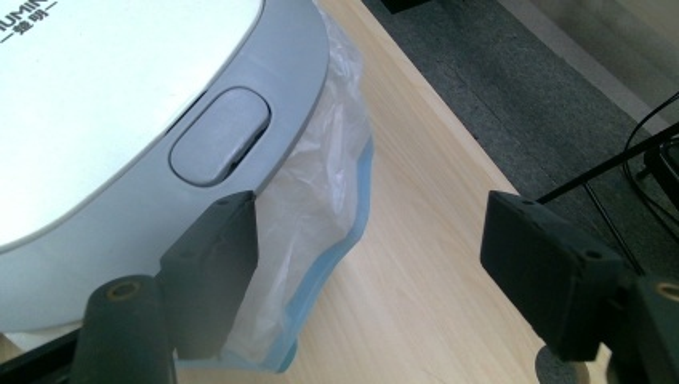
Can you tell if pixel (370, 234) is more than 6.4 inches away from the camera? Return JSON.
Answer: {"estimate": true}
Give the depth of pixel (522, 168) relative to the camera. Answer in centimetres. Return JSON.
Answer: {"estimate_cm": 115.2}
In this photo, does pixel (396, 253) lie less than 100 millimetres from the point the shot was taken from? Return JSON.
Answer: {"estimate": false}
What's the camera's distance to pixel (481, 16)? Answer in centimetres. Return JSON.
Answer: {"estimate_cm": 143.3}
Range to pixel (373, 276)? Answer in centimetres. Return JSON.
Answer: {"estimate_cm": 35.2}
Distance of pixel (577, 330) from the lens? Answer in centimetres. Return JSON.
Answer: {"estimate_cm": 7.0}
